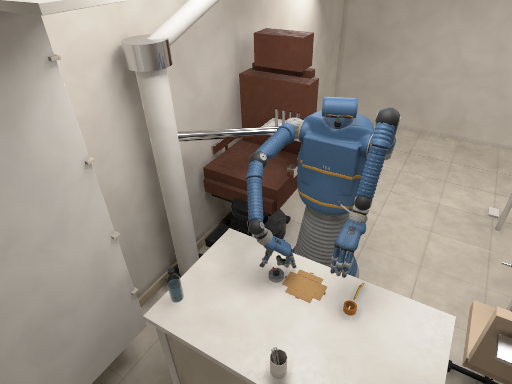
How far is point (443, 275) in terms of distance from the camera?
2.994 metres

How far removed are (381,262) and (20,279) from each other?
2.677 metres

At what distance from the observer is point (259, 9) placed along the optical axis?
3138 millimetres

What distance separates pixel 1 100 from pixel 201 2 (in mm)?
1198

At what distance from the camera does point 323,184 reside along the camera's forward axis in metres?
2.305

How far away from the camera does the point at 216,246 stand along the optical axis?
7.444ft

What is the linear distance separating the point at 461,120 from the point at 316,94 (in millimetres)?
2950

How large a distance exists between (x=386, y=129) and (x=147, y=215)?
5.857ft

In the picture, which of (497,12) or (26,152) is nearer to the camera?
(26,152)

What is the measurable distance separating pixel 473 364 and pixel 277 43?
8.193ft

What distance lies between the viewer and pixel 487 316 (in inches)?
84.30

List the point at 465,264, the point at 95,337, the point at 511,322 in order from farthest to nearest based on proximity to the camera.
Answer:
the point at 465,264 → the point at 95,337 → the point at 511,322

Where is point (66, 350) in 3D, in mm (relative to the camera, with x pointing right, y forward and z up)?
(-963, 1803, -806)

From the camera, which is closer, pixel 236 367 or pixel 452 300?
pixel 236 367

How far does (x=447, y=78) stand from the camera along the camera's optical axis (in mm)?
4641

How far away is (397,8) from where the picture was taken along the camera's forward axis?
14.866 ft

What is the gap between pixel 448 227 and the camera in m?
3.483

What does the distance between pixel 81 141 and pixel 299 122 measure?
1299 millimetres

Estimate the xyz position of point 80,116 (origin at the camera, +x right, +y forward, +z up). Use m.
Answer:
(-0.962, 1.945, 0.414)

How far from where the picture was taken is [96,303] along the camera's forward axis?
1.891 m

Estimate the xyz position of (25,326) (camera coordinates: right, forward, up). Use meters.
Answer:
(-1.016, 1.563, -0.593)

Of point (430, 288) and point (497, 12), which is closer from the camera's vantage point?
point (430, 288)

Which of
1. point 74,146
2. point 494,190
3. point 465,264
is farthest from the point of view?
point 494,190
